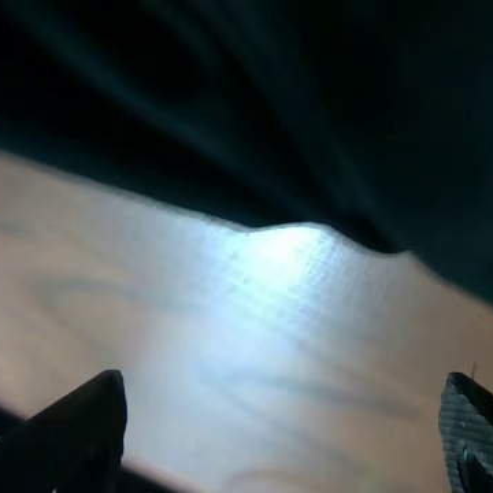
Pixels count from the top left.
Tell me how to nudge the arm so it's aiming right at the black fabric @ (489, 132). Adjust 2.3 inches right and 1.9 inches up.
